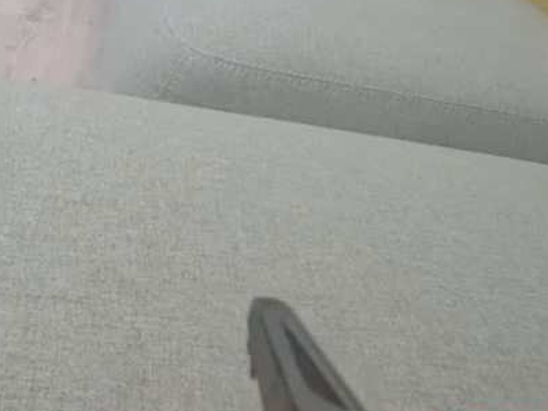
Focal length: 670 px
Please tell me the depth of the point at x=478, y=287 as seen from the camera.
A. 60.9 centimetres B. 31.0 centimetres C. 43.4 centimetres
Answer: B. 31.0 centimetres
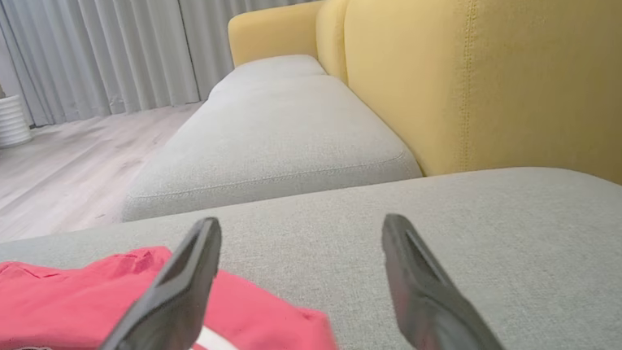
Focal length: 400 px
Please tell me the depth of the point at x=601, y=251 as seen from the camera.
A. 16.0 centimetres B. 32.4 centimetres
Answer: B. 32.4 centimetres
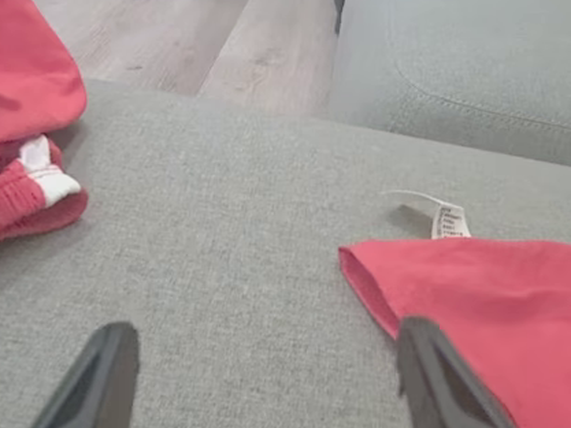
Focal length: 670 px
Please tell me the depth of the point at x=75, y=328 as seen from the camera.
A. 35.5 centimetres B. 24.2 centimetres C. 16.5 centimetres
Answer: B. 24.2 centimetres
